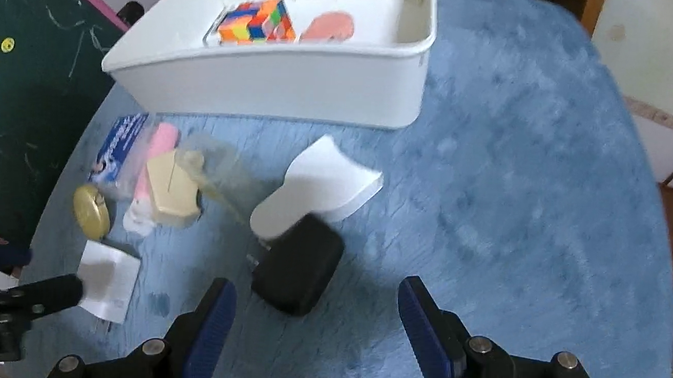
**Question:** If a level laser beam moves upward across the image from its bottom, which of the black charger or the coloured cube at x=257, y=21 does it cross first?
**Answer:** the black charger

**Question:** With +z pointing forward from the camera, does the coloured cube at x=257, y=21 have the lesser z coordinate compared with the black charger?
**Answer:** no

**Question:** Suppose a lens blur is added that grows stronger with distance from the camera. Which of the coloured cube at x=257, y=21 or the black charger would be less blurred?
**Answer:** the black charger

